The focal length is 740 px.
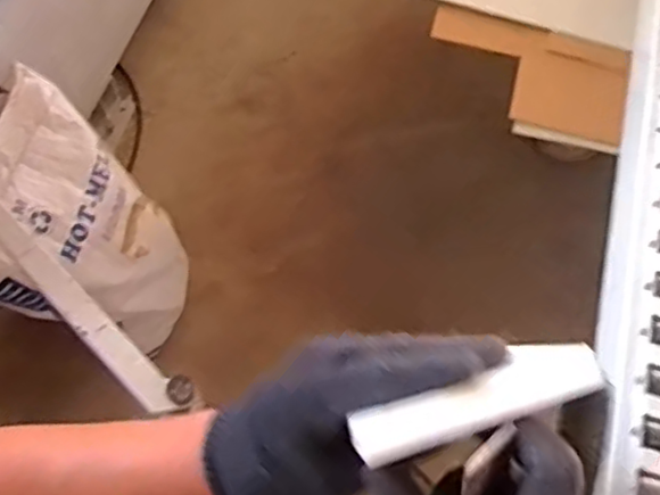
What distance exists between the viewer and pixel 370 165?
6.254 ft

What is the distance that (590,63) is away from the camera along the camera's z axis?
1620 millimetres

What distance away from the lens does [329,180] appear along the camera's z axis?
1.904m

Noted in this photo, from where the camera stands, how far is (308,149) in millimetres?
1940

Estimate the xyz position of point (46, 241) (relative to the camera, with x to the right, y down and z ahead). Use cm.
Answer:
(-51.7, -1.0, 133.1)

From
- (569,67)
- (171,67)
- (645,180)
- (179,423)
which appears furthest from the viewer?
(171,67)

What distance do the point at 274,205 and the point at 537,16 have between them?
2.540ft

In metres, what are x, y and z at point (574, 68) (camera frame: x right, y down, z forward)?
(0.531, -0.390, 1.631)

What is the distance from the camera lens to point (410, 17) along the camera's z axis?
6.525 ft

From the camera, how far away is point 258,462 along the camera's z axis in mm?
407

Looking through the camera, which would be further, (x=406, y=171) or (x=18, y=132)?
(x=406, y=171)

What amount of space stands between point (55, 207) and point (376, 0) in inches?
43.94

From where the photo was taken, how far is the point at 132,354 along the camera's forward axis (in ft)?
3.254

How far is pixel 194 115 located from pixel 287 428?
1720 millimetres

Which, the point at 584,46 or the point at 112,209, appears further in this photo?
the point at 584,46

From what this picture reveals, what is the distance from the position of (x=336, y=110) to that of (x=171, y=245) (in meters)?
0.623

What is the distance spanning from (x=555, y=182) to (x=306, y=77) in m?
0.712

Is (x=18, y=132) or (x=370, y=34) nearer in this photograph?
(x=18, y=132)

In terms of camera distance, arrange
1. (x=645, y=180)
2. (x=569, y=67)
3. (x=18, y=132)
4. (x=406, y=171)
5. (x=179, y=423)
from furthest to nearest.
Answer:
(x=406, y=171) → (x=569, y=67) → (x=18, y=132) → (x=645, y=180) → (x=179, y=423)

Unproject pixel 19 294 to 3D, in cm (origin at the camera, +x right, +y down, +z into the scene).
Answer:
(-58.9, 8.9, 139.2)

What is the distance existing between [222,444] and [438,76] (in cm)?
161.1

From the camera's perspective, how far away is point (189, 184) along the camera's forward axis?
6.228 ft

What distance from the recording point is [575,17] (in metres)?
1.711
